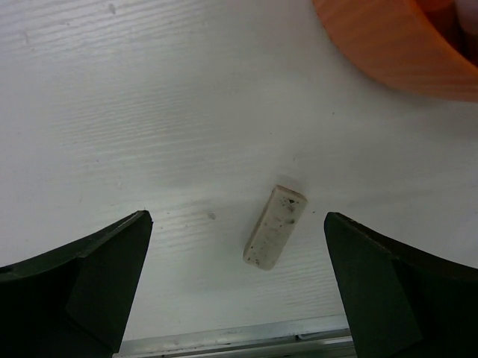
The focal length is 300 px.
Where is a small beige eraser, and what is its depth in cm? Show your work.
Pixel: (274, 226)
Edge pixels: (256, 266), (292, 190)
Size in the image = √((292 − 256)² + (266 − 190)²) = 84 px
Actual size ≈ 5.3 cm
Distance from the camera = focal length × actual size ÷ size in the image = 300 × 5.3 ÷ 84 = 18.9 cm
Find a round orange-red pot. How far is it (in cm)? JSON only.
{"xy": [396, 45], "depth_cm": 9.4}
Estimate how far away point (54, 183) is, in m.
0.183
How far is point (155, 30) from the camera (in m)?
0.156
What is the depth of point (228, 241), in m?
0.192
